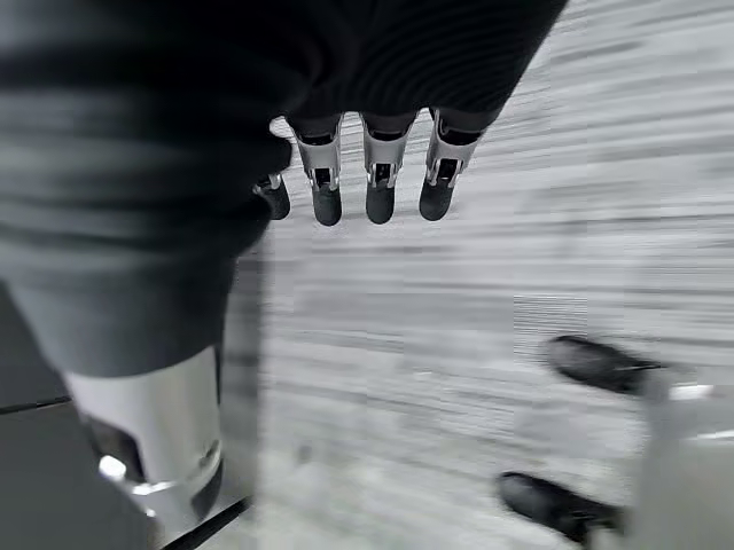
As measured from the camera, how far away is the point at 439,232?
642 mm

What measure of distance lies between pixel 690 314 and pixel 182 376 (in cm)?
64.3

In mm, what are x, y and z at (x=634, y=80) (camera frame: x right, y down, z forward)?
(416, -308, 522)

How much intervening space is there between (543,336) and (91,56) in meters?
0.626

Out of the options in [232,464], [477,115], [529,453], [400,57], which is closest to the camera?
[400,57]

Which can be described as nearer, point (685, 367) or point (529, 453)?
point (685, 367)

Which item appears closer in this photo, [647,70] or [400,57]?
[400,57]

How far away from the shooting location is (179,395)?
65mm

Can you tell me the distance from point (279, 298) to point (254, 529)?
0.524 m

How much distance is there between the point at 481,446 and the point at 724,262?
422 mm

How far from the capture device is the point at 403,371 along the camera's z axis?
0.666 meters

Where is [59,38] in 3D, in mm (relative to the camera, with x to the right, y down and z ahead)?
(-31, -28, 39)

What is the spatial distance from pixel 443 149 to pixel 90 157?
11.9 cm

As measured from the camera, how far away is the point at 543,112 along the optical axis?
0.574 metres

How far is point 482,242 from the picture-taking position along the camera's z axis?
607mm

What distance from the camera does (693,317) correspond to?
0.482 metres

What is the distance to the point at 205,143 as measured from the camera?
52 mm

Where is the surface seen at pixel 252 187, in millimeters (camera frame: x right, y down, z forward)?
(-17, -19, 66)

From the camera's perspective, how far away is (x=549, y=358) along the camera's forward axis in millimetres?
557

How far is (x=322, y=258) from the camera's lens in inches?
29.70

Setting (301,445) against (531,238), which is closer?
(531,238)

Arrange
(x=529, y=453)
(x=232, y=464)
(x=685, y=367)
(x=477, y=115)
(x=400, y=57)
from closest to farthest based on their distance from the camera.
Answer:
(x=400, y=57)
(x=477, y=115)
(x=685, y=367)
(x=529, y=453)
(x=232, y=464)

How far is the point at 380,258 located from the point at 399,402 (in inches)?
10.76
